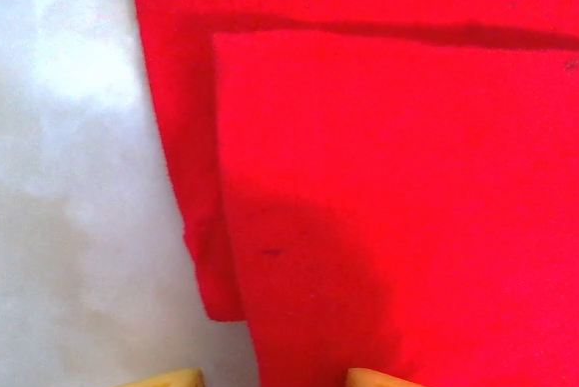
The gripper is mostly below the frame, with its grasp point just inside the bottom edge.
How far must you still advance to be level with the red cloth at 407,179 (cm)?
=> Around 1.7cm.
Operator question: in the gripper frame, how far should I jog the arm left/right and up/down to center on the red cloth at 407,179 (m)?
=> Right 0.030m / up 0.046m.
